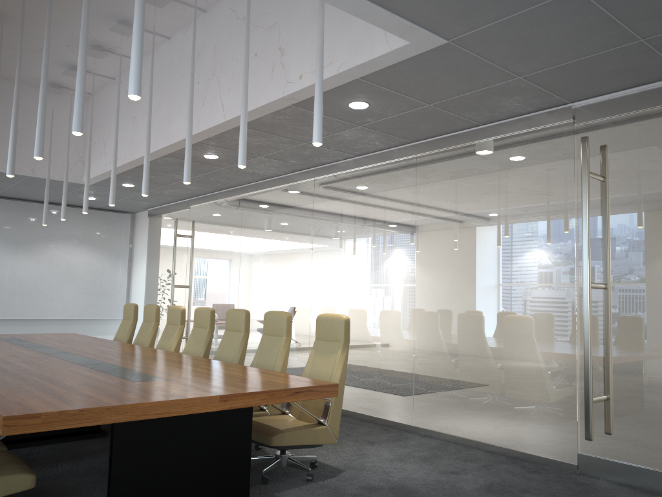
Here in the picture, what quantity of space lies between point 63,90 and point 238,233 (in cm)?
373

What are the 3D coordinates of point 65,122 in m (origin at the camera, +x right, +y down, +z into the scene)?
(-4.60, -2.18, 9.94)

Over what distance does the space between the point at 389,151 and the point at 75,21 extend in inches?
171

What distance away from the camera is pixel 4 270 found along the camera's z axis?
11.9 metres

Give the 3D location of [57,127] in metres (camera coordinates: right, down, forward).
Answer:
(-4.70, -2.07, 9.85)

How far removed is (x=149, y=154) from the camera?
637 cm

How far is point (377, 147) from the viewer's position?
7350 millimetres

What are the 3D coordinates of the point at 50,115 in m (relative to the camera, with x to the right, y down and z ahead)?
(-4.80, -2.27, 9.79)

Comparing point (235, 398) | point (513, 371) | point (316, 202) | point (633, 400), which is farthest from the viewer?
point (316, 202)

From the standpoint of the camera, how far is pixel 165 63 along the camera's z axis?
306 inches

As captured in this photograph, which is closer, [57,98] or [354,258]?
[354,258]

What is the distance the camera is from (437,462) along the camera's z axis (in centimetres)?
555

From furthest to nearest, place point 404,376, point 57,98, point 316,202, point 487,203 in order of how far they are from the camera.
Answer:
point 57,98
point 316,202
point 404,376
point 487,203

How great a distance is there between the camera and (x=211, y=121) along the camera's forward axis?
6.64 metres

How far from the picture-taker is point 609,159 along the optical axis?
533 centimetres

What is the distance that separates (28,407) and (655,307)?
15.8 feet

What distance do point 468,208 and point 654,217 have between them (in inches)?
76.4

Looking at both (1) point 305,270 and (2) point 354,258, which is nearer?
(2) point 354,258

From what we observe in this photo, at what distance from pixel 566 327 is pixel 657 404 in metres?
0.98

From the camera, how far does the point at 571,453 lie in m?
5.35

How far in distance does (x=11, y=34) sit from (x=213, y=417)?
6.57m

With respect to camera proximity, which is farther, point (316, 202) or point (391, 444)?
point (316, 202)

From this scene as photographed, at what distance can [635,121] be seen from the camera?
5182mm
